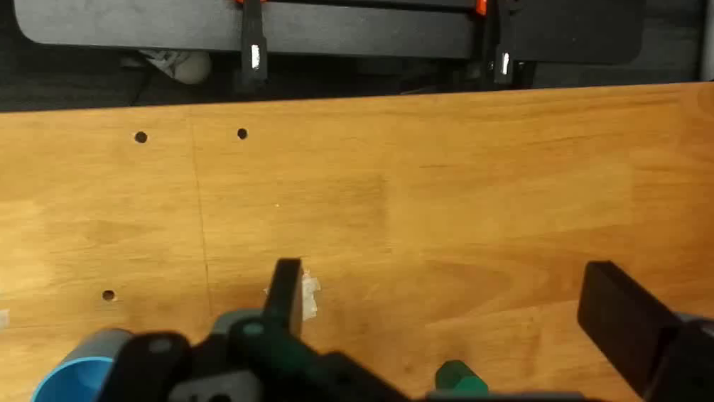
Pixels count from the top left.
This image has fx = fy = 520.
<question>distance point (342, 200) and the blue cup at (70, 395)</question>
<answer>272 mm</answer>
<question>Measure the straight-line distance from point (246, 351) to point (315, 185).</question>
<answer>359 mm</answer>
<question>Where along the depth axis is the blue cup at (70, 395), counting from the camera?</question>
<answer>400 mm</answer>
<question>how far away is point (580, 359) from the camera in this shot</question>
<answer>564 mm</answer>
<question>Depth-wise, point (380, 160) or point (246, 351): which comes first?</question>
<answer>point (246, 351)</answer>
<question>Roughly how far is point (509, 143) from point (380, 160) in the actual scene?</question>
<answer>131 mm</answer>
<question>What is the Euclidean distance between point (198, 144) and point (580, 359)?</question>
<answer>451 mm</answer>
